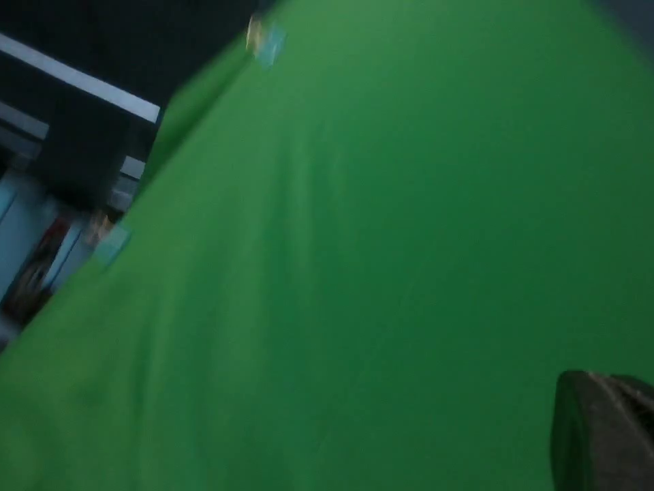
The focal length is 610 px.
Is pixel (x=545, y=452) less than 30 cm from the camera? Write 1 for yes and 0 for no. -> 0
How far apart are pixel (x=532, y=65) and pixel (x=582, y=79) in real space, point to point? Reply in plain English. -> Around 3.6 cm.
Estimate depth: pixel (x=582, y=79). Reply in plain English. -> It's about 42.2 cm away.
